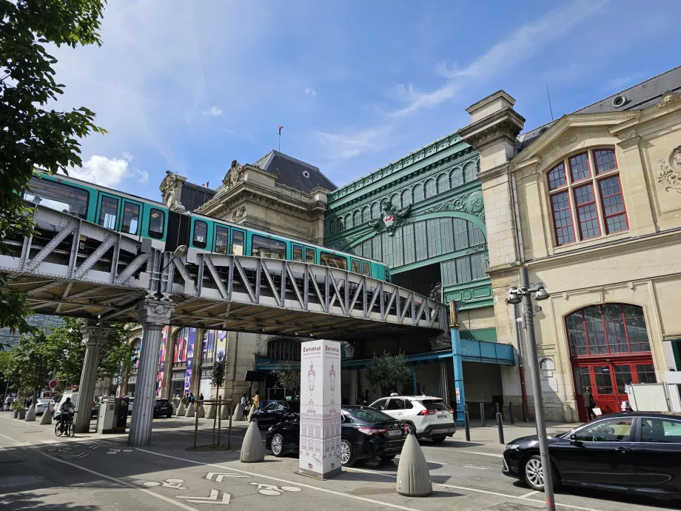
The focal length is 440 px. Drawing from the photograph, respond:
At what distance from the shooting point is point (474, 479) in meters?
10.5

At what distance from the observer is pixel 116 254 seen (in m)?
17.3

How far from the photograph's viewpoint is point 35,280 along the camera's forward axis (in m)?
16.8

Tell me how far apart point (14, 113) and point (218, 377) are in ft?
107

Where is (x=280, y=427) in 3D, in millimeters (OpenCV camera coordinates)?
(-1931, 5507, 14227)

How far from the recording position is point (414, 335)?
38.4m

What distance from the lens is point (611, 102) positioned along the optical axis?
28641 mm

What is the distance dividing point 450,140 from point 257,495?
31.7 metres

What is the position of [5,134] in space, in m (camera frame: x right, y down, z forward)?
(-4.73, -1.71, 6.28)

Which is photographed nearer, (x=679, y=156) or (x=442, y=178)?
(x=679, y=156)

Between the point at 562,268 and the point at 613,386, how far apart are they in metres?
7.03

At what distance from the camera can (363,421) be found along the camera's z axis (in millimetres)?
12094

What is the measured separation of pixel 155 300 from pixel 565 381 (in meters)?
22.1

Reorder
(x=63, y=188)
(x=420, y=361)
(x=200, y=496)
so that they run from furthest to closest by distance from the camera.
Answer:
(x=420, y=361) → (x=63, y=188) → (x=200, y=496)

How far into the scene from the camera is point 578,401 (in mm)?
24750

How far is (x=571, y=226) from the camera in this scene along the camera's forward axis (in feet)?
89.8

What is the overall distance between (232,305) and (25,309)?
51.7 ft

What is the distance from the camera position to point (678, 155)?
23.9m

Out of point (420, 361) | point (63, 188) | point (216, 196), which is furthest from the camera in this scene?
point (216, 196)

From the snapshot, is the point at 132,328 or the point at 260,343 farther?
the point at 132,328

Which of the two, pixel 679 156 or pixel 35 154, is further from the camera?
pixel 679 156

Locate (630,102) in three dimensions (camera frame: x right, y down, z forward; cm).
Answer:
(1791, -944, 2747)

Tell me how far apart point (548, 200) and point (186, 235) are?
72.6ft
